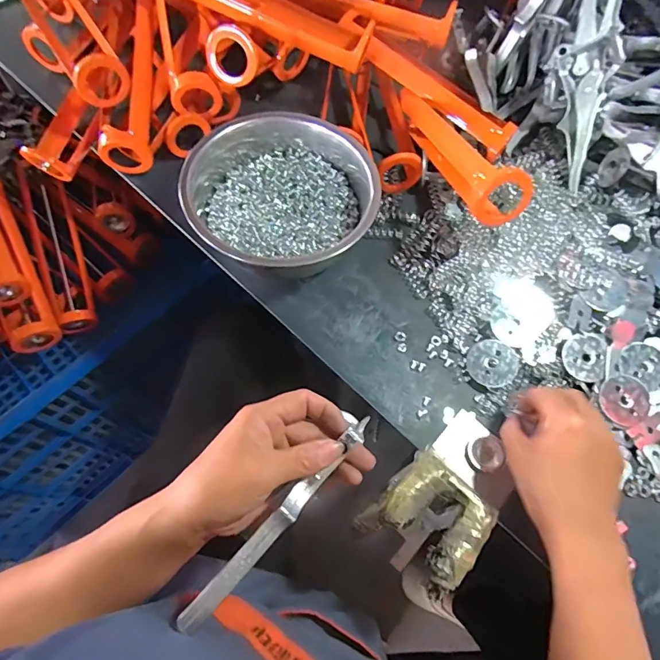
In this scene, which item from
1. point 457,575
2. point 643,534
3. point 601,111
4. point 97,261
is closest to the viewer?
point 457,575

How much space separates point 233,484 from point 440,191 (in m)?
0.408

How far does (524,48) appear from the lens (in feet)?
1.839

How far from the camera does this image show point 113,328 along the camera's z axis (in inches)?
24.12

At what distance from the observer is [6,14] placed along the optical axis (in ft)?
2.176

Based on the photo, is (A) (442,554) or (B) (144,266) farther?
(B) (144,266)

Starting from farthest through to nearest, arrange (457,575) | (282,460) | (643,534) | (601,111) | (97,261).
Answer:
(97,261)
(601,111)
(643,534)
(457,575)
(282,460)

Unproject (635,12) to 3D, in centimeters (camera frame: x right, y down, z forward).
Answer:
(38.8, -40.2, 56.0)

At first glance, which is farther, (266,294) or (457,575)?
(266,294)

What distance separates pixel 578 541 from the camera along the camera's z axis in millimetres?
298

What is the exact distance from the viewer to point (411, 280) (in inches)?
18.42

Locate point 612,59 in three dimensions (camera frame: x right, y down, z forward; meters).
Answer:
(0.299, -0.286, 0.467)

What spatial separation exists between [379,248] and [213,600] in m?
0.356

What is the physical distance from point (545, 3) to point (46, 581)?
2.400ft

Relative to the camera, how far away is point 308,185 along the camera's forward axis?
1.578 ft

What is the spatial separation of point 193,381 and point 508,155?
1.544 feet

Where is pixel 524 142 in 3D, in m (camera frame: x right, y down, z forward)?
(0.243, -0.235, 0.551)

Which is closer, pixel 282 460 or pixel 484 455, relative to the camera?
pixel 282 460

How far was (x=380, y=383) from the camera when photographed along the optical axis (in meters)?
0.423

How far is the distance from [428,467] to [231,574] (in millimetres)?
171

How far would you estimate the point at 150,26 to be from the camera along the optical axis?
506 millimetres

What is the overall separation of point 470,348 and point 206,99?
0.411 m

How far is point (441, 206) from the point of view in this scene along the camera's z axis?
509mm
